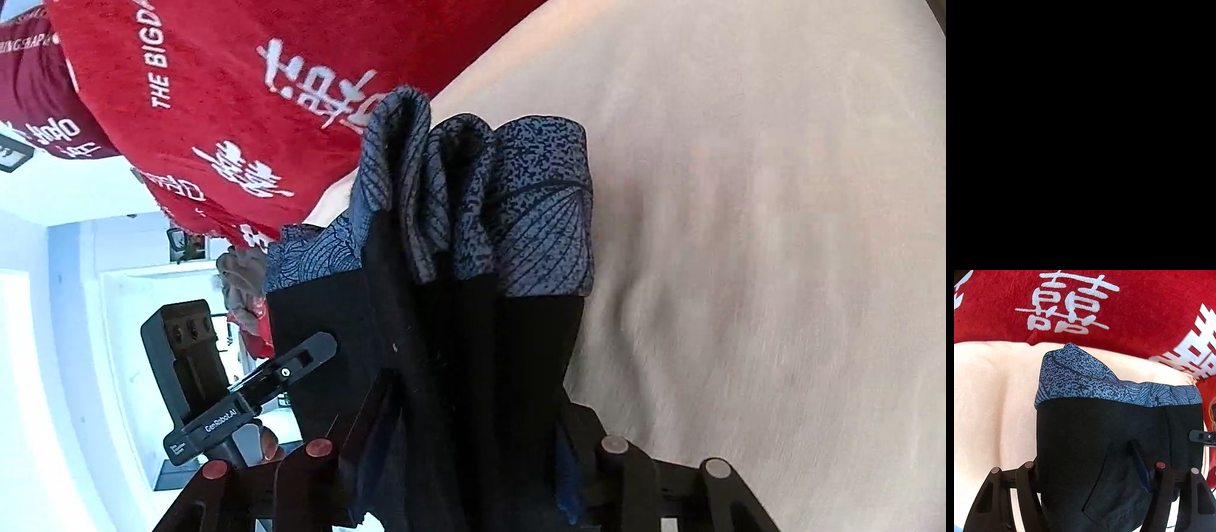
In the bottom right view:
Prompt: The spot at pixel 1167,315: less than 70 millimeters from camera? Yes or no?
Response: No

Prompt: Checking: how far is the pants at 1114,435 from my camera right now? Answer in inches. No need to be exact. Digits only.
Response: 4

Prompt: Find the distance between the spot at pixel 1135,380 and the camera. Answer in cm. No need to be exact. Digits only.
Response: 25

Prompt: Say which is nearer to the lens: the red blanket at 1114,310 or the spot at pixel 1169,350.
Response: red blanket at 1114,310

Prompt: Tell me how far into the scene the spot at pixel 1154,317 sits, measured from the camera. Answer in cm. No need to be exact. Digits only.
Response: 17

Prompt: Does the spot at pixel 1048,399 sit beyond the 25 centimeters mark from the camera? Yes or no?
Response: No

